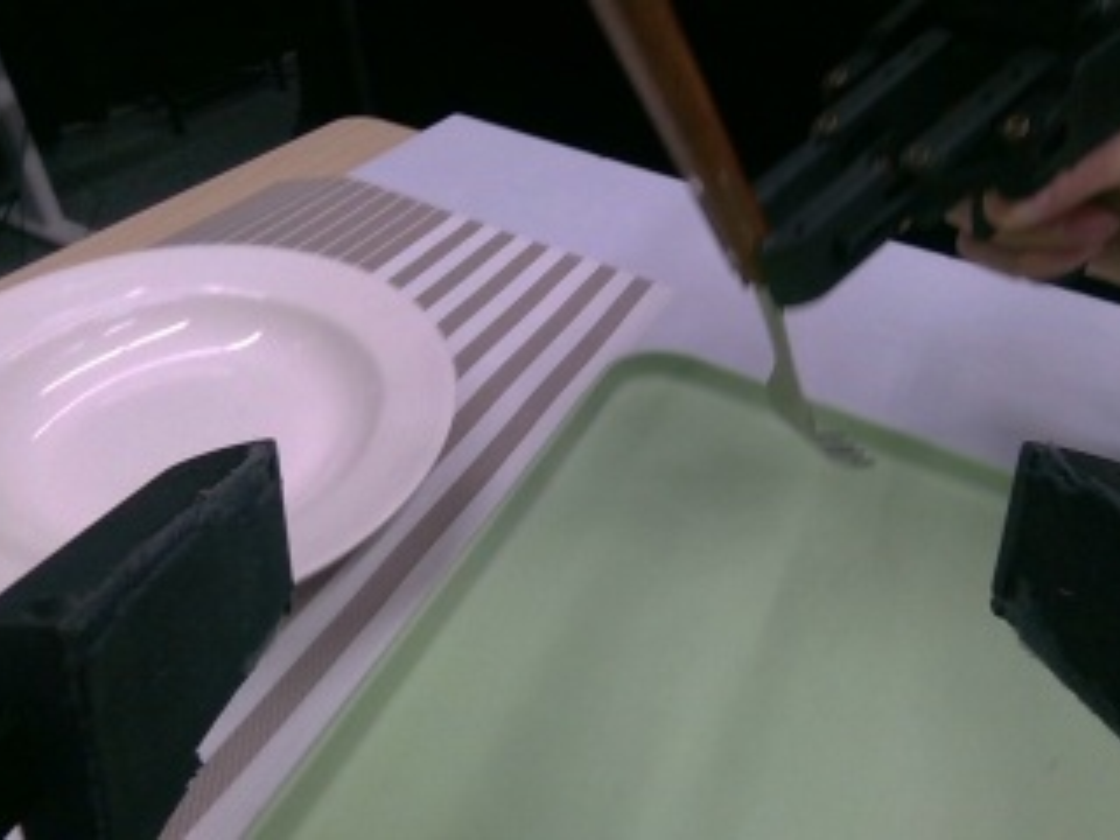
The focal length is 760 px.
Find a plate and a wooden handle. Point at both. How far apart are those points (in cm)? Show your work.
Plate: at (162, 355), depth ≈ 33.6 cm
Wooden handle: at (712, 166), depth ≈ 17.8 cm
Difference in the image plane ≈ 21.7 cm
Depth difference = 33.6 - 17.8 = 15.8 cm
Total distance = √(difference in the image plane² + depth difference²) = √(21.7² + 15.8²) = 26.8 cm
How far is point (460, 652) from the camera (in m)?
0.252
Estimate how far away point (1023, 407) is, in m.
0.379
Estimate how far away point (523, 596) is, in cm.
27.0
